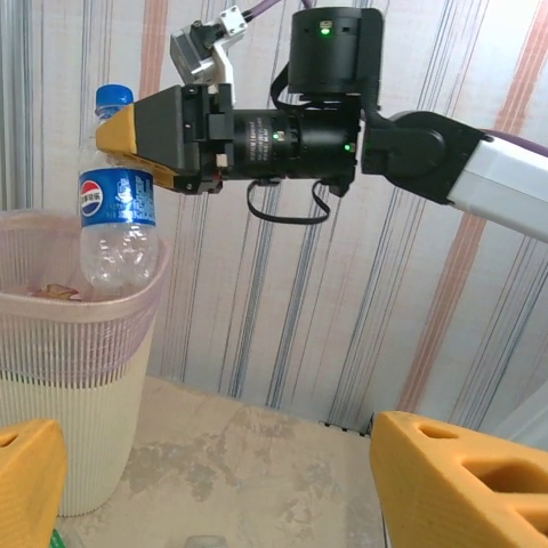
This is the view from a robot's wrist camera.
Need to know: does aligning with the bin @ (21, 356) require a leftward move of the jaws? Yes or no?

yes

In the approach direction, what's the distance between the fingertips and the blue cap? No need to be exact. Reply in plain English.

Approx. 31 centimeters.

Find the gripper-frame vertical offset from the pointing axis to the blue cap. No need to be exact. Reply in plain English.

Go 4 centimeters up.

What's the depth of the bin in this frame? No need to be exact. Reply in plain English.

Depth: 42 centimeters.

Test item: indicate whether the blue cap is located left or right of the gripper. Reply in plain English.

left

